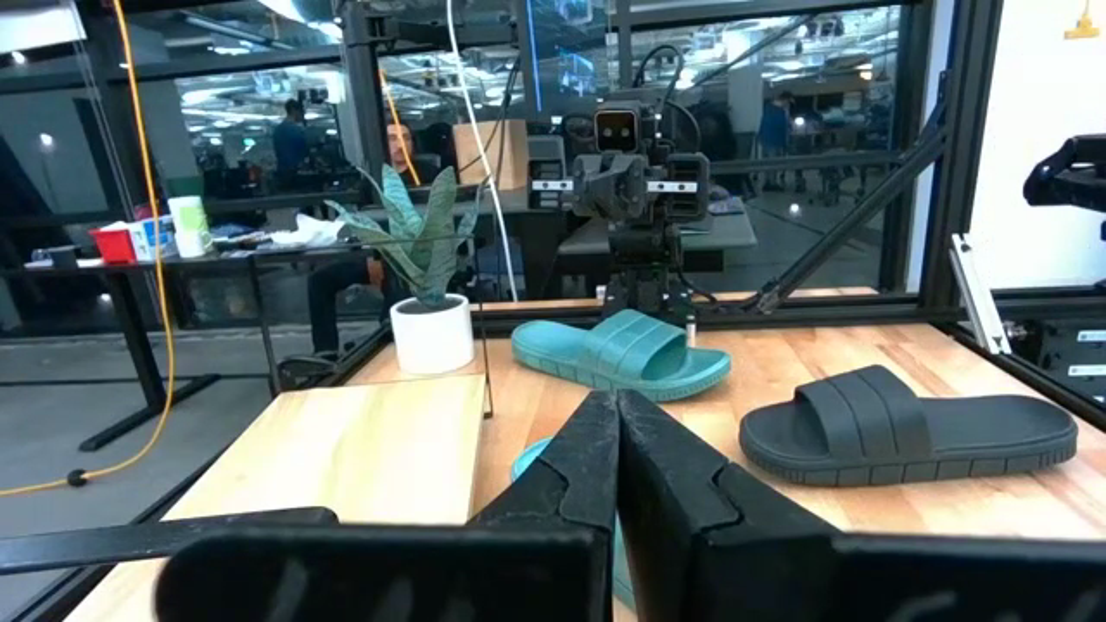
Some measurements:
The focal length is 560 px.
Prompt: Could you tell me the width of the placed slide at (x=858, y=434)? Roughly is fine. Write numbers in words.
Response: Seven centimetres.

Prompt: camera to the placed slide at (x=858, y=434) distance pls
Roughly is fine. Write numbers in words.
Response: Forty centimetres.

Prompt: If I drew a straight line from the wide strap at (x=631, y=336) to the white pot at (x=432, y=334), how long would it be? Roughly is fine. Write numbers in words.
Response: Twenty-four centimetres.

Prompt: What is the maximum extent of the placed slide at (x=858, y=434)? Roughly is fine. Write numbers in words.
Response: Twenty-four centimetres.

